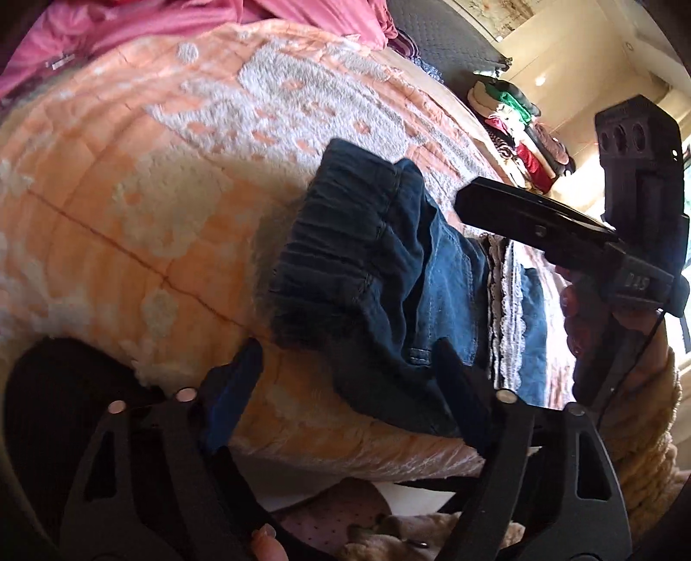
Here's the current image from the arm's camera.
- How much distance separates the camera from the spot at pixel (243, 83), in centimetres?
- 19.3 centimetres
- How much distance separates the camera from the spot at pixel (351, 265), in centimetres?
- 10.2 centimetres
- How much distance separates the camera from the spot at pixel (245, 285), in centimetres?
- 12.3 centimetres
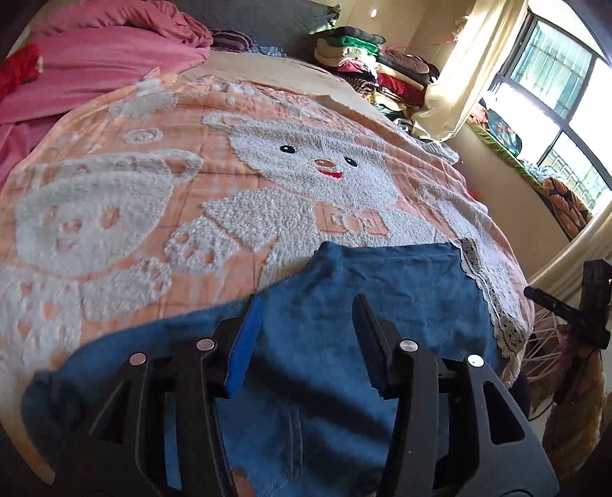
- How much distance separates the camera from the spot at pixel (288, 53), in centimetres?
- 144.9 centimetres
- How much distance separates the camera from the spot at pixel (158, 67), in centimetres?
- 40.4 centimetres
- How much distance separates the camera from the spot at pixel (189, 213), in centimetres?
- 20.7 centimetres
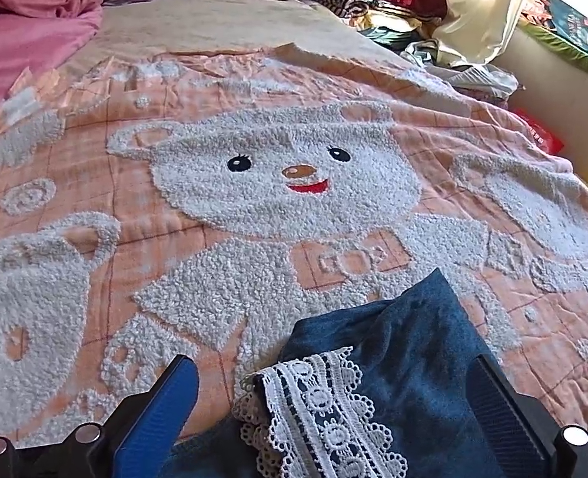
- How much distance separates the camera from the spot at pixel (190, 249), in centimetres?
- 27.3 centimetres
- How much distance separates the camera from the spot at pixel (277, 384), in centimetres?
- 16.8 centimetres
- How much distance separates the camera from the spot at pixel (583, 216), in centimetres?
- 42.7 centimetres
